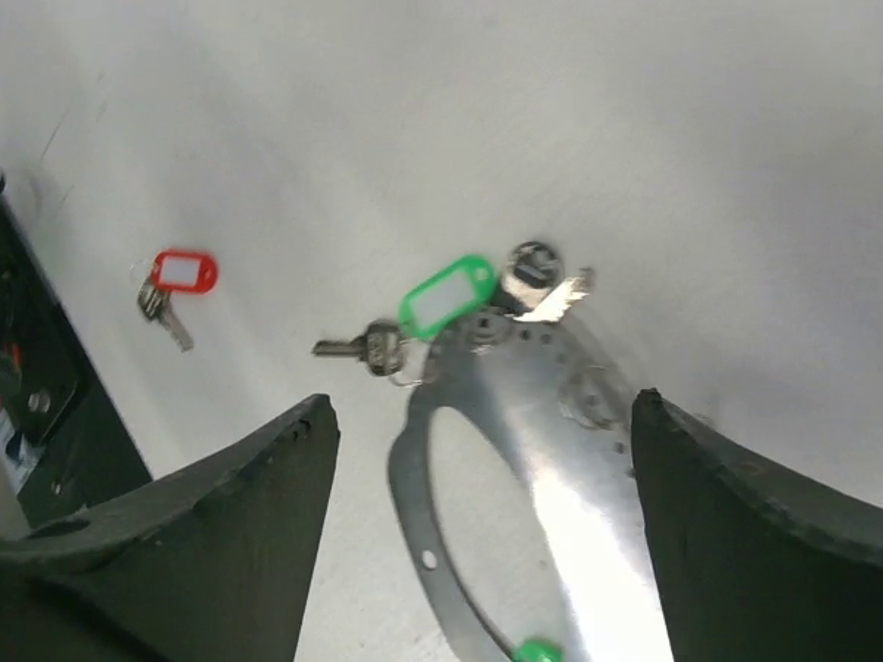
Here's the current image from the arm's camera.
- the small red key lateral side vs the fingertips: left
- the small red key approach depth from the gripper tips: 0.167 metres
